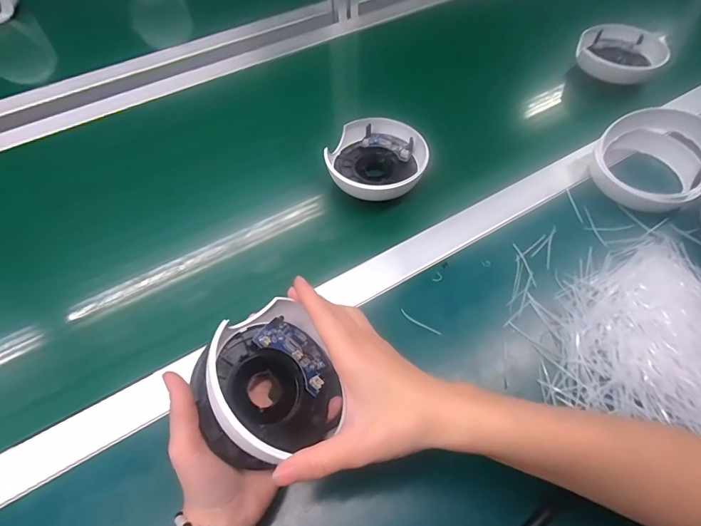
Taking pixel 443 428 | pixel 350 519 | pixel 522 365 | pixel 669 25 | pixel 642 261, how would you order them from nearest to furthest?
pixel 443 428, pixel 350 519, pixel 522 365, pixel 642 261, pixel 669 25

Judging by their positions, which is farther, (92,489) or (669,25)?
(669,25)

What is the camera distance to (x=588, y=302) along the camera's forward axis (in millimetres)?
393

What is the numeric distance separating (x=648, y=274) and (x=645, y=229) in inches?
2.85

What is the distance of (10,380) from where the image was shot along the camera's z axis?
374 millimetres

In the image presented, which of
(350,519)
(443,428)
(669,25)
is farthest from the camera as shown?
(669,25)

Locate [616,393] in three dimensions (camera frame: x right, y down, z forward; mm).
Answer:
(228, 112, 345)

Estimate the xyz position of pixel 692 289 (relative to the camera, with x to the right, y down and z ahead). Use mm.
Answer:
(334, 26, 394)

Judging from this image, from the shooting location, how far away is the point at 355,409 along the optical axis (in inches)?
9.45

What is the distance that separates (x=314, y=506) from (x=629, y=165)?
21.02 inches

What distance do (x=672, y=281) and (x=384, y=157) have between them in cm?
32.7

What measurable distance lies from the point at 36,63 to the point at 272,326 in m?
0.849

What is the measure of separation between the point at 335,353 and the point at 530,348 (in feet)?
0.698

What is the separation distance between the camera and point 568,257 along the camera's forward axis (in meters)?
0.425

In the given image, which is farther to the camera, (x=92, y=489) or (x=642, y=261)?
(x=642, y=261)

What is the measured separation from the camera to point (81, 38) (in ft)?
2.644

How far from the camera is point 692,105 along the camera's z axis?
0.658 meters

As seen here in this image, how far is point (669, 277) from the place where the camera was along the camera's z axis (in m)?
0.398

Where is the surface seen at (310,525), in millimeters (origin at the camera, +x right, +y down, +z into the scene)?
(-30, 195, 299)

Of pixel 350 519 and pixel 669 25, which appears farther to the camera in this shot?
pixel 669 25

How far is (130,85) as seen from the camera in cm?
90.8

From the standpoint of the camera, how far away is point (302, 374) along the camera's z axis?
1.027 feet

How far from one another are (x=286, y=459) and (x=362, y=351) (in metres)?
0.077
